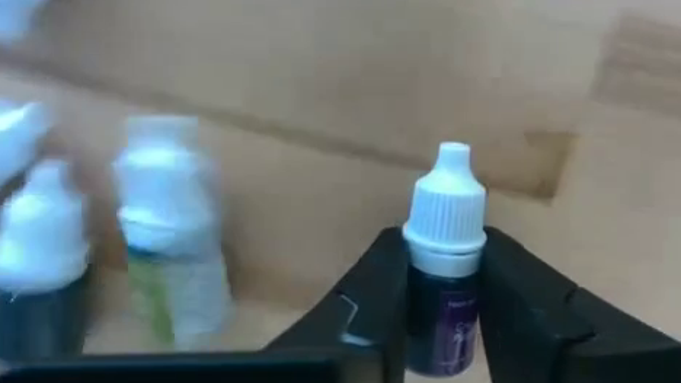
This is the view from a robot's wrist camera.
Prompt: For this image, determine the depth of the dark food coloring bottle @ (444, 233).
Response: Roughly 93 mm.

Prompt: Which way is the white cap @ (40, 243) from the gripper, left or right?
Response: Left, as far as I can tell.

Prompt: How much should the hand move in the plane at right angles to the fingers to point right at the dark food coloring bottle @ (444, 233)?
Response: Translate 3 mm left and 12 mm up.

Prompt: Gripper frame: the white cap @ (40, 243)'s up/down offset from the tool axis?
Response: Move 6 mm up.

